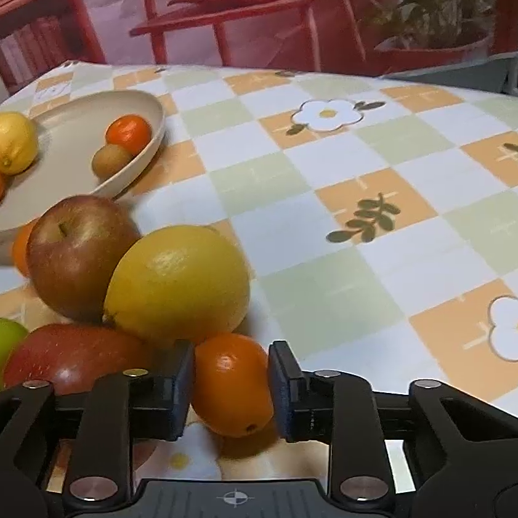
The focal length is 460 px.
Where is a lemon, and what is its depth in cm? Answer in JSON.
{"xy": [180, 281], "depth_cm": 18.3}
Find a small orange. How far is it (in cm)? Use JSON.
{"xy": [231, 398], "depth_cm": 13.6}
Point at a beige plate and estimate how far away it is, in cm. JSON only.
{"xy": [71, 131], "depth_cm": 41.2}
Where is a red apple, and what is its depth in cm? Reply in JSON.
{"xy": [77, 242], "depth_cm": 21.0}
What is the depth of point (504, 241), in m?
0.218
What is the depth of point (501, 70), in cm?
103.0
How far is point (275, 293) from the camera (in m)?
0.231
